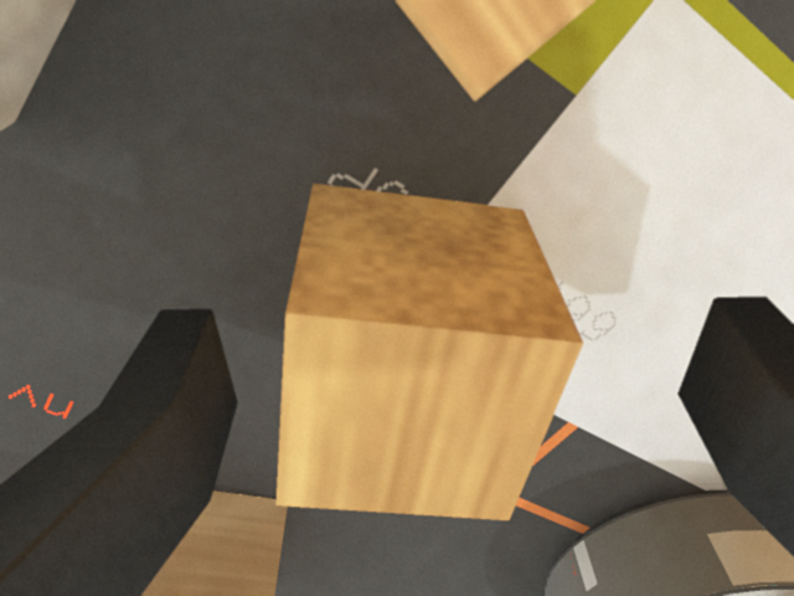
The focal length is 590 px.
To reach point (289, 210), the hand has to go left.
The forward distance from the fingertips along the approach axis to point (289, 210) is 22 millimeters.
Along the gripper's pointing direction, point (640, 270) lies ahead of the fingertips by 23 millimeters.
Measured along the approach axis, the fingertips are short of point (584, 559) by 9 millimeters.
Point (584, 559) is positioned to the gripper's right.
To center on point (640, 270), the arm must translate right.
